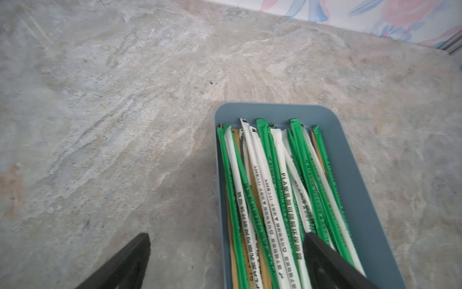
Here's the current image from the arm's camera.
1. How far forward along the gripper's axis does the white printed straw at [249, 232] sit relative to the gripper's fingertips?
Depth-wise, along the approach, the white printed straw at [249, 232] lies in front of the fingers by 5.9 centimeters.
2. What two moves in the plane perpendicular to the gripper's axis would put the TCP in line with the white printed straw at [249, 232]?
Aligning the claw with the white printed straw at [249, 232] in the gripper frame takes 2.4 centimeters right and 7.4 centimeters down.
